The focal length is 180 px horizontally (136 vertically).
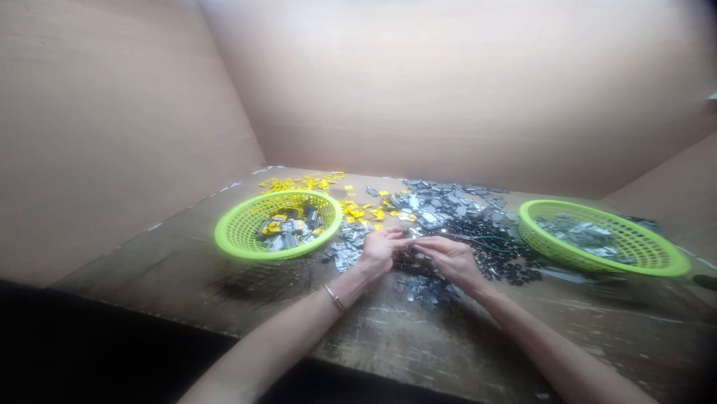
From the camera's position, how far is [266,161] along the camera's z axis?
0.704 meters

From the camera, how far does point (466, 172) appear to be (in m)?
0.614

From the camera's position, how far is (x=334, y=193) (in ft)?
1.815

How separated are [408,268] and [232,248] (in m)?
0.305

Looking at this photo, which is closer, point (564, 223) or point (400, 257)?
point (400, 257)

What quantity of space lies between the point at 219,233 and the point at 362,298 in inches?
11.19

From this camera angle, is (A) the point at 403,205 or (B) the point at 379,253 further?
(A) the point at 403,205

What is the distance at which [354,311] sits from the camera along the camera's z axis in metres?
0.269

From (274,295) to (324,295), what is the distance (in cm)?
11.0

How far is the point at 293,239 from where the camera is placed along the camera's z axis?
0.354 metres

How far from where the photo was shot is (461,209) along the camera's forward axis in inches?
18.26

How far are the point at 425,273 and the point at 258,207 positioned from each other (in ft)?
1.289

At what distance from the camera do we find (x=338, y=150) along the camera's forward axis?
646 mm

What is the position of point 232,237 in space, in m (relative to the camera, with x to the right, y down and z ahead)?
(-0.237, 0.090, 0.320)

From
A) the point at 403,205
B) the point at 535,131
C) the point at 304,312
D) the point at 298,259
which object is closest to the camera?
the point at 304,312

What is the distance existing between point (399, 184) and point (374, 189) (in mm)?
103

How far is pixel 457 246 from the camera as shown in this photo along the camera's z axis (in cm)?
26.0

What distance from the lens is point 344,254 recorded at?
0.350 m

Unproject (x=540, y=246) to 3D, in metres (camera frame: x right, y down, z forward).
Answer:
(0.364, 0.124, 0.360)

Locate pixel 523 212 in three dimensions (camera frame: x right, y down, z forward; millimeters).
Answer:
(348, 34, 379)

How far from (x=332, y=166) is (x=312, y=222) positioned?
1.218 feet

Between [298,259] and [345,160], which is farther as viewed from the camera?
[345,160]

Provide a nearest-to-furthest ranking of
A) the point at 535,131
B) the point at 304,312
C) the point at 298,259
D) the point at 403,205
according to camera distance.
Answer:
the point at 304,312 < the point at 298,259 < the point at 403,205 < the point at 535,131
